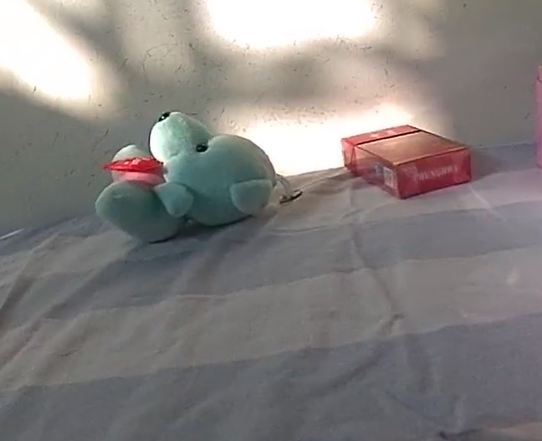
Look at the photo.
Q: Please verify whether the lens is less than 26 centimetres from the red box at (408, 162). Reply YES or NO.
A: NO
Q: Which of these two is further from the camera: the teal plush toy at (186, 188), the spot at (283, 431)?
A: the teal plush toy at (186, 188)
Q: Can you tell me which is farther away, the spot at (330, 357) or the spot at (529, 427)?
A: the spot at (330, 357)
Q: Which one's further back, the spot at (109, 10) or the spot at (4, 294)?
A: the spot at (109, 10)
Q: What's the z-distance of the spot at (6, 108) from the camera? Don't use digits.
A: forty-seven centimetres
Q: how far the teal plush toy at (186, 188) from the spot at (283, 431)
Don't use digits.
A: nineteen centimetres
Q: What's the z-distance of the spot at (127, 109) from the camera? Don't use digits.
A: forty-seven centimetres
